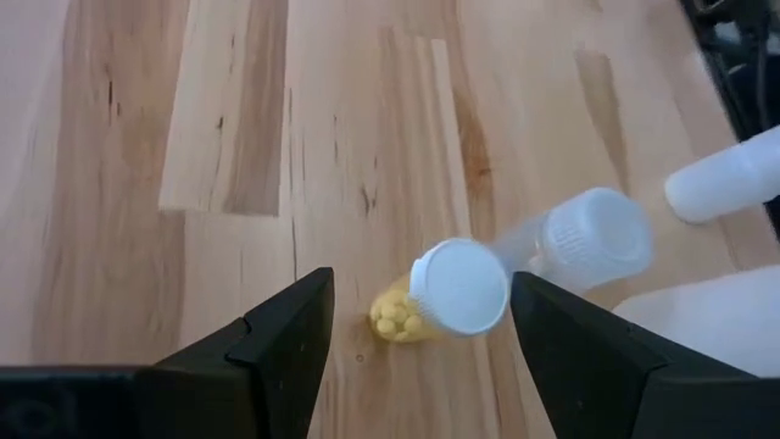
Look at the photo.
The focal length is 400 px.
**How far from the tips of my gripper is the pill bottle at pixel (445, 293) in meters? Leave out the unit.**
0.005

